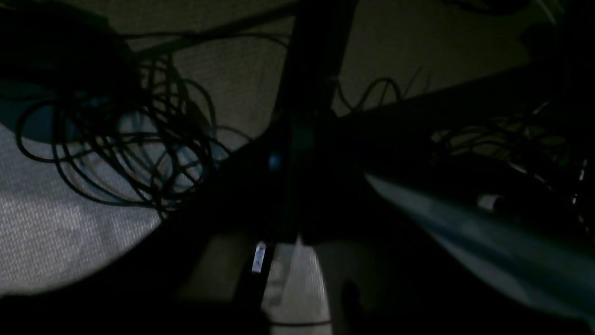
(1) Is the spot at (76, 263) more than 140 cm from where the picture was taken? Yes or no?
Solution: No.
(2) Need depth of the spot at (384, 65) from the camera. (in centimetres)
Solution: 70.3 cm.
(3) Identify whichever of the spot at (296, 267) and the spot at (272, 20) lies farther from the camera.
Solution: The spot at (296, 267).
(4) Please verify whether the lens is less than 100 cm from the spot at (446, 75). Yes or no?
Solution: Yes.
